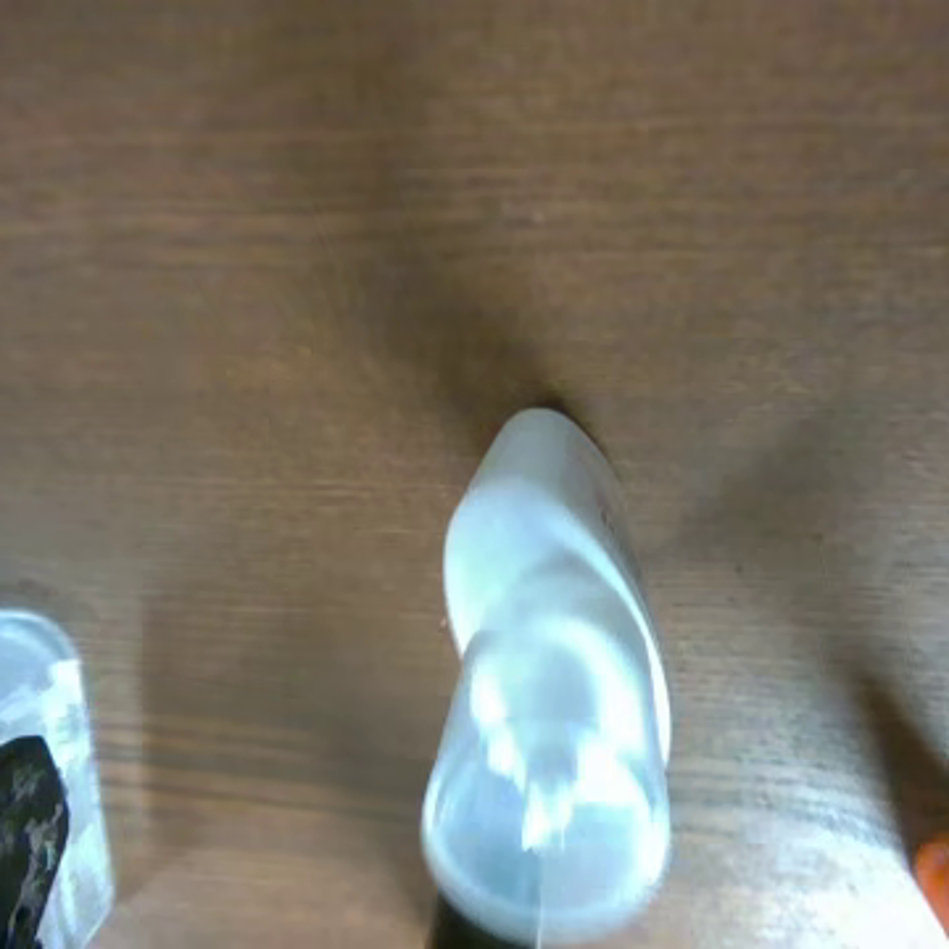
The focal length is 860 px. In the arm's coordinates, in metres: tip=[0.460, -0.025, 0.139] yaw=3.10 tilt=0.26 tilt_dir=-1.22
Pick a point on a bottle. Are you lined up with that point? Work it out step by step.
Bottle: pixel (546, 789)
Going straight down, the gripper lands at: (492, 675)
Offset right in the image ≈ 0.008 m
Offset up in the image ≈ -0.015 m
Image right, in the arm's axes = (cos(yaw), sin(yaw)) = (cos(3.10), sin(3.10)) = (-0.999, 0.042)
Image up, in the arm's axes = (-sin(yaw), cos(yaw)) = (-0.042, -0.999)
Move = offset right × image right + offset up × image up = 0.008 × (-0.999, 0.042) + (-0.015) × (-0.042, -0.999) = (-0.007, 0.015) m
Goal = tip + move = (0.460, -0.025) + (-0.007, 0.015) = (0.453, -0.010) m
Length of the move = √((-0.007)² + 0.015²) = 0.017 m
Lined up (within 0.02 m)? 0.017 < 0.02, so yes
